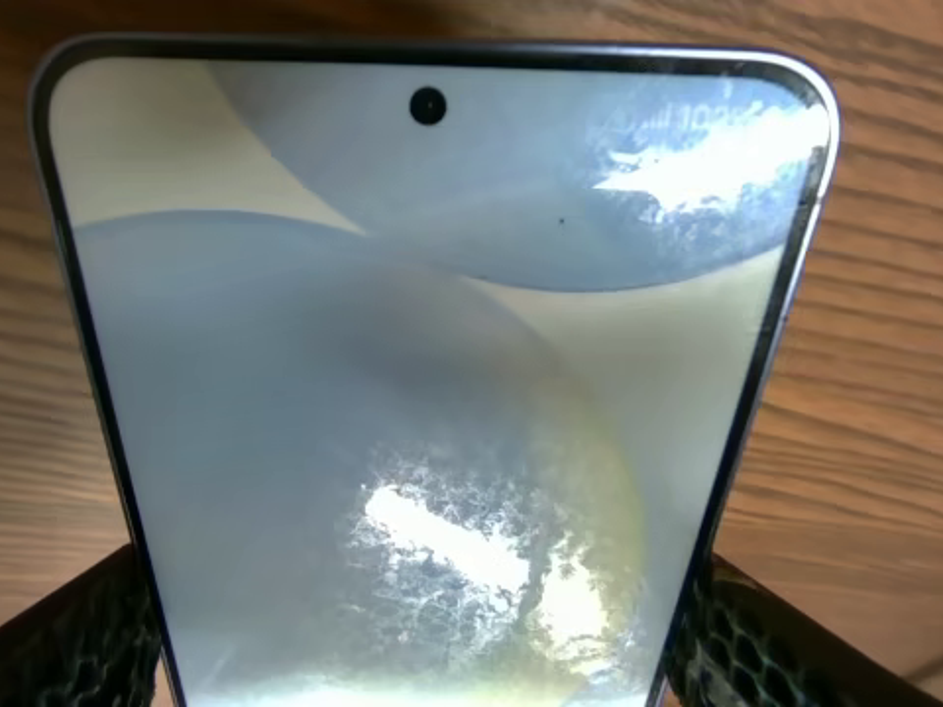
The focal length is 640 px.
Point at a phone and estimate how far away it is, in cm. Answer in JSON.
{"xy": [435, 252], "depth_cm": 6.2}
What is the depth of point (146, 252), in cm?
6.3
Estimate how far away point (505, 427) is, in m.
0.07
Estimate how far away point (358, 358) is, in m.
0.07
